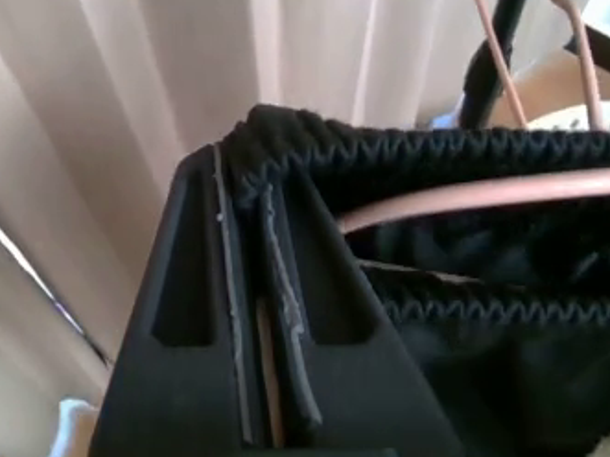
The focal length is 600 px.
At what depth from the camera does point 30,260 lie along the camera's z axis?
2.277 feet

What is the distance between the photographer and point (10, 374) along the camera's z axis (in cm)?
81.6

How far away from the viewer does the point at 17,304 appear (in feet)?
2.39

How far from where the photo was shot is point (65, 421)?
1.02 metres

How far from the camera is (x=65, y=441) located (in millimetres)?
1076

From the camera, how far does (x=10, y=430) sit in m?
0.91

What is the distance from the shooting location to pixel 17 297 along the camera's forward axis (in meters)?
0.72
